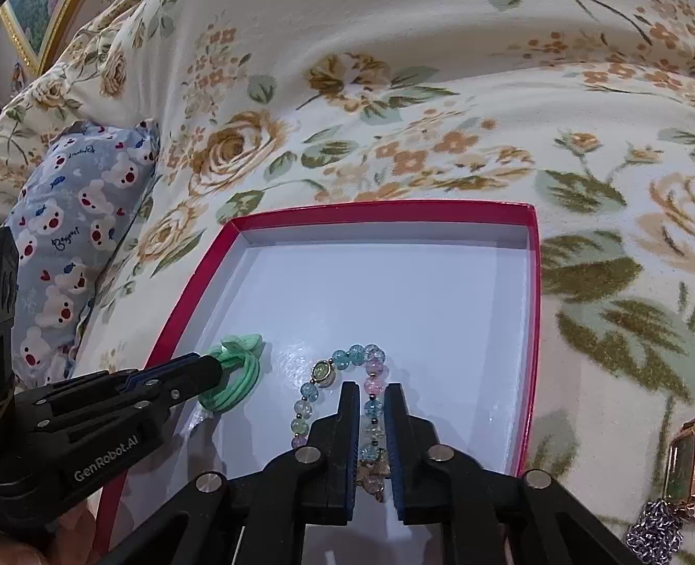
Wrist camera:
Can you tell me which is farther away, the box located at (174, 316) or the spot at (335, 337)? Answer in JSON. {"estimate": "box located at (174, 316)"}
At what distance from the camera does the spot at (212, 309) appear? [mm] No need to be exact. Answer in JSON. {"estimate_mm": 225}
Now determine: the spot at (415, 481) or the spot at (254, 325), which is farther from the camera? Answer in JSON. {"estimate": "spot at (254, 325)"}
Find the distance between the spot at (287, 552) and the box located at (174, 316). [mm] No need to be exact. Answer in JSON. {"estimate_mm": 193}
